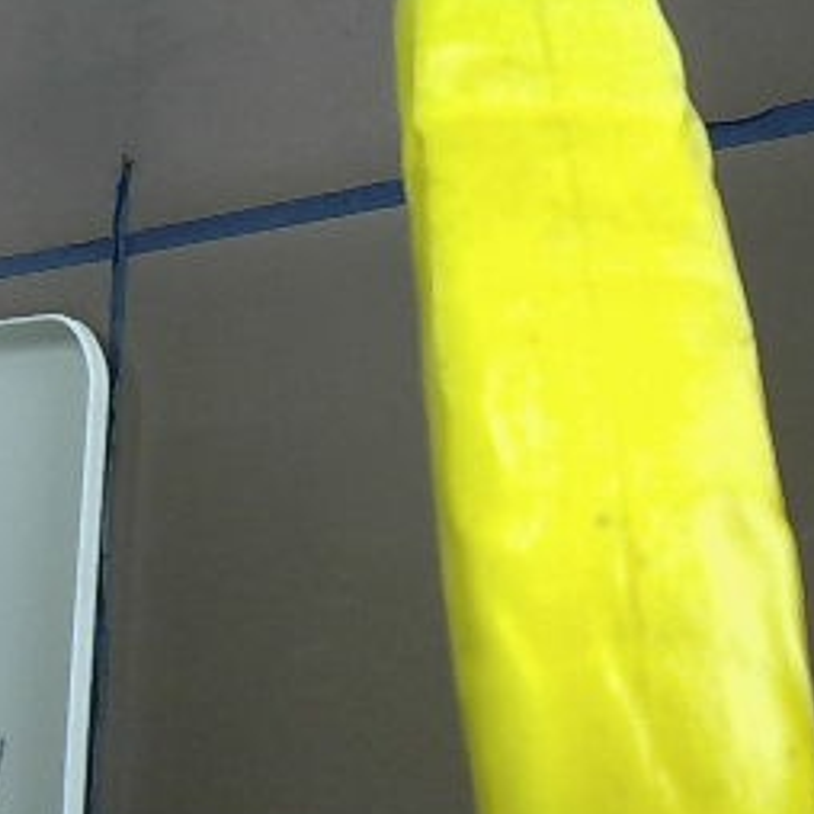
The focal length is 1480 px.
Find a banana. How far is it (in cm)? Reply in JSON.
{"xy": [613, 527], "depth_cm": 12.1}
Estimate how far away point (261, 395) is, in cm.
56.9
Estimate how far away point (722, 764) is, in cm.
11.5
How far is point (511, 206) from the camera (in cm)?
13.4
